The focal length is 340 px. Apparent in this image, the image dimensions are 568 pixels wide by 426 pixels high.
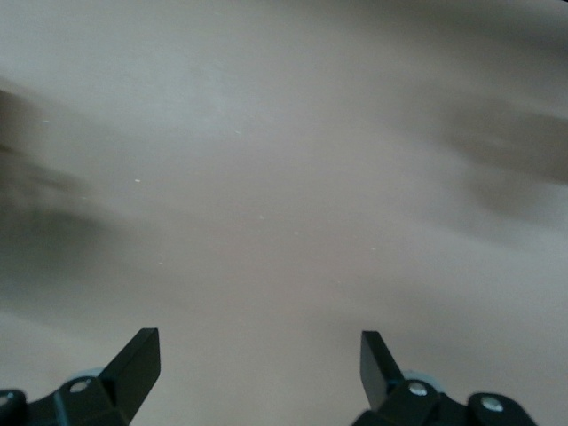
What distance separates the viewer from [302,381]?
23.89 inches

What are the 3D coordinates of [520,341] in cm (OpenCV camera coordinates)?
(39.0, 21.2, 56.7)

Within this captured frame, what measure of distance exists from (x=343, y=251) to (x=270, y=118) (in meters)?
0.248

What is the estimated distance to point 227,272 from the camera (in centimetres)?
59.0

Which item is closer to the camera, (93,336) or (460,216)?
(460,216)

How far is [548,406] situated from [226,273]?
0.589 meters

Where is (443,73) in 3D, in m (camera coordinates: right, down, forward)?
(0.240, -0.216, 0.521)

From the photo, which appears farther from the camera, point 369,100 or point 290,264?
point 290,264

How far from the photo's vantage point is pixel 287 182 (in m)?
0.562

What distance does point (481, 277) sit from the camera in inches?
21.96

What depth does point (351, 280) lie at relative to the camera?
575mm

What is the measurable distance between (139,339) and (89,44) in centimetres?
59.7

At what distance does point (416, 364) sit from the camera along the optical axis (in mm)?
586

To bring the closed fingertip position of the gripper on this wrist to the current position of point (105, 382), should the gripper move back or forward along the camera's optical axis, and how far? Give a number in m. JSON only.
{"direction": "back", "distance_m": 0.050}

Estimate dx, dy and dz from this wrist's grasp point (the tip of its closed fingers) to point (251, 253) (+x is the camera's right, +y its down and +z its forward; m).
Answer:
(-0.048, 0.006, 0.419)

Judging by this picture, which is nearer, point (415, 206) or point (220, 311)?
point (415, 206)

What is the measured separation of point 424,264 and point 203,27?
0.522 m

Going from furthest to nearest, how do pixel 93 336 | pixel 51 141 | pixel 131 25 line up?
pixel 93 336
pixel 51 141
pixel 131 25

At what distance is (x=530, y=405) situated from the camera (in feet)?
1.902

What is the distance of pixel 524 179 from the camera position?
1.746ft

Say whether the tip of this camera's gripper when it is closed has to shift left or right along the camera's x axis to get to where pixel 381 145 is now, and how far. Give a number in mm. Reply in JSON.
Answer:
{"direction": "right", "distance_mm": 161}

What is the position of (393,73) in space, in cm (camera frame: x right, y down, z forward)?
(16.5, -21.8, 52.7)

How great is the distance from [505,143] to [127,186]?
0.617 m

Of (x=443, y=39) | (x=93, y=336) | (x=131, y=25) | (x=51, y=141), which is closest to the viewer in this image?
(x=443, y=39)

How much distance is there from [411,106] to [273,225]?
0.288 m

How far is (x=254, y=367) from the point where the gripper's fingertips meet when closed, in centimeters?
49.8

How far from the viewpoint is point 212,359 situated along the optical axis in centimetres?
61.5
